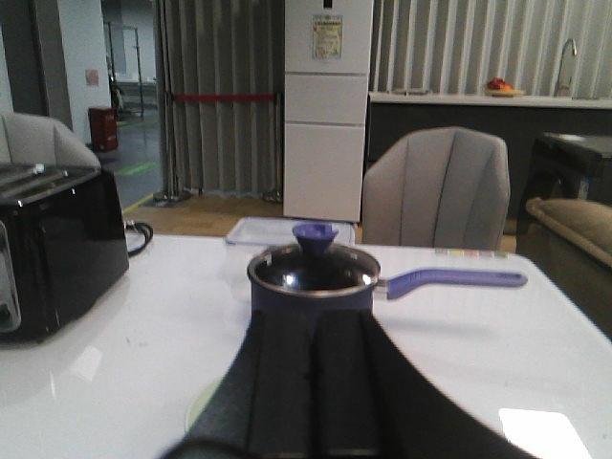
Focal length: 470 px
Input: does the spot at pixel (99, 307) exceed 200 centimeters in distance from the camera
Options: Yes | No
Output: No
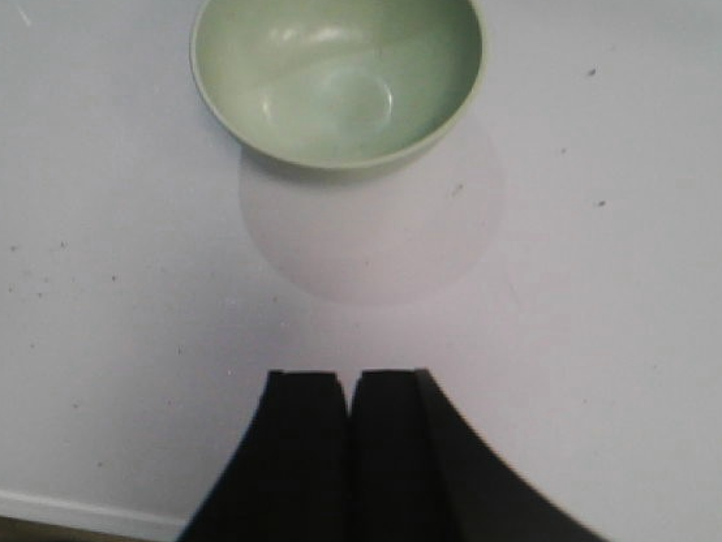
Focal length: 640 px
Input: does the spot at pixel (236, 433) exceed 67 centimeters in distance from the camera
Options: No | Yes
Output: No
